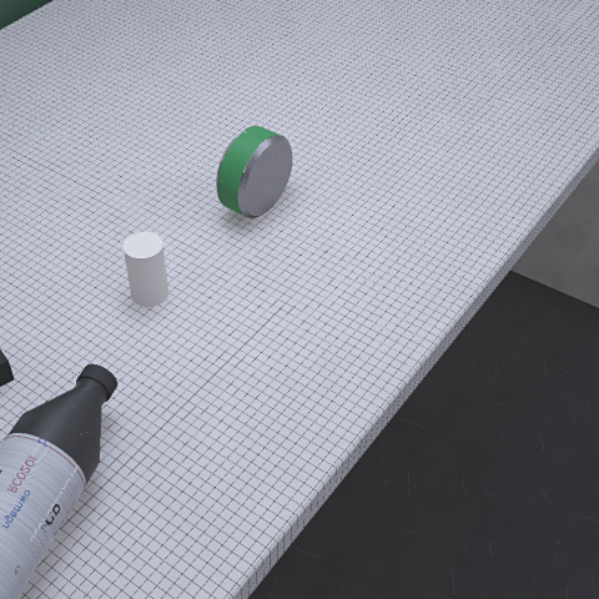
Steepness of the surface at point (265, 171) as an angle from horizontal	90 degrees
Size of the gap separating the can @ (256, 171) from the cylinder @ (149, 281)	9.6cm
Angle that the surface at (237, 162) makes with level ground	44 degrees
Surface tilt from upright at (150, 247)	89 degrees
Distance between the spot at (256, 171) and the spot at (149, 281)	15.0cm
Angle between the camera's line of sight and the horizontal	45 degrees
